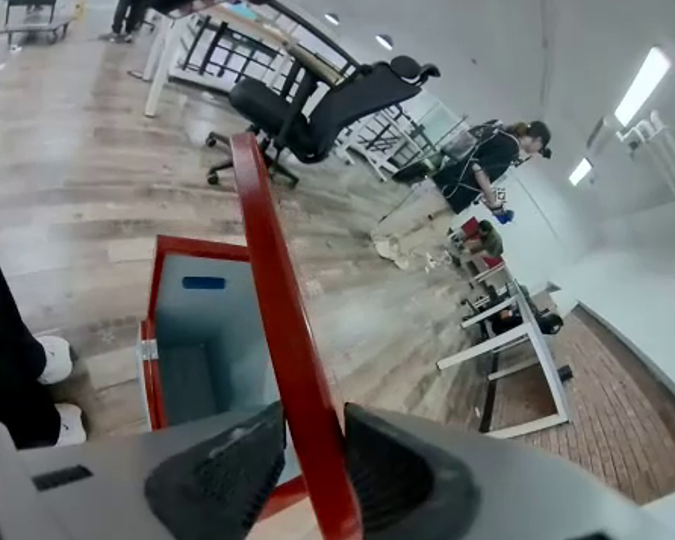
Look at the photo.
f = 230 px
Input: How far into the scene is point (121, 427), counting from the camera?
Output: 35.9 cm
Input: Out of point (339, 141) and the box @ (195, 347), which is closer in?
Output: the box @ (195, 347)
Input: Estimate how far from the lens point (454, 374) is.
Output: 172.8 cm
